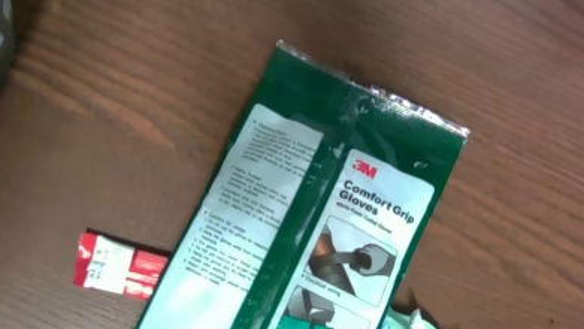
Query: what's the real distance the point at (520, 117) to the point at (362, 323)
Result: 200mm
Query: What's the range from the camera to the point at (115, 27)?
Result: 326mm
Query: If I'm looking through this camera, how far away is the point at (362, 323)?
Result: 288mm
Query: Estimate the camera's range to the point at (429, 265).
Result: 338mm
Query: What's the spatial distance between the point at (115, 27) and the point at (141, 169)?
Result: 99mm
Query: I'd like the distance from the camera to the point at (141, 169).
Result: 311mm
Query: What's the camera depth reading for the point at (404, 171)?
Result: 316mm
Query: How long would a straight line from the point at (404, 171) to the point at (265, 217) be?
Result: 94mm
